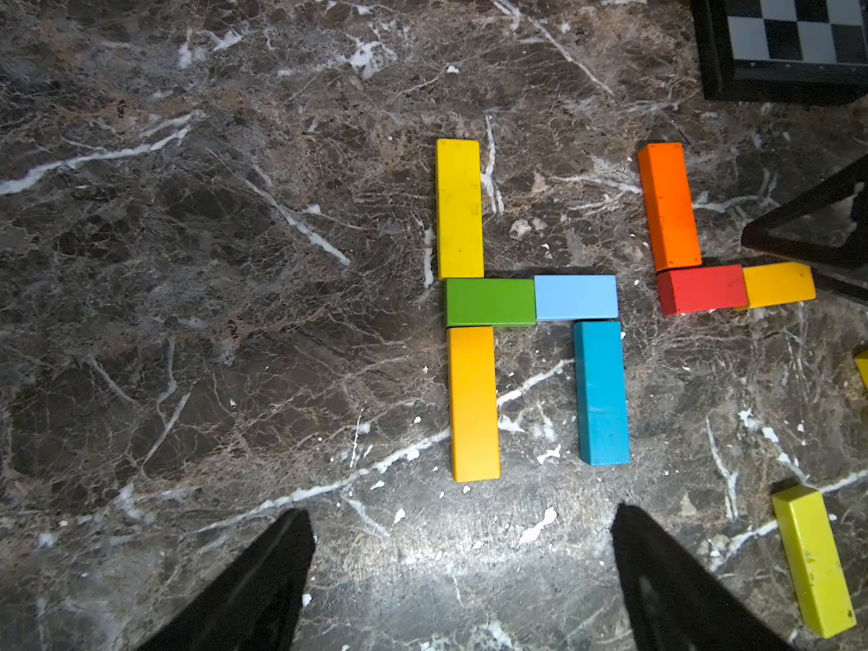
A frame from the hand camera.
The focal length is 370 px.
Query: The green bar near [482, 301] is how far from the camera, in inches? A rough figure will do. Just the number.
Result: 9
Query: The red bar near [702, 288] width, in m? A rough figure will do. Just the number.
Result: 0.03
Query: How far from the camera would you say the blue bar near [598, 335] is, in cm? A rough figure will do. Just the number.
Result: 25
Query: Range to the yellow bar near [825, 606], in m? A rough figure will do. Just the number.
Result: 0.26
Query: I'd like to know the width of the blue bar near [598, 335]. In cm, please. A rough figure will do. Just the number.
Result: 3
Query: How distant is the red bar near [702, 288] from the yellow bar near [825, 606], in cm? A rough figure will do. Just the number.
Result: 22
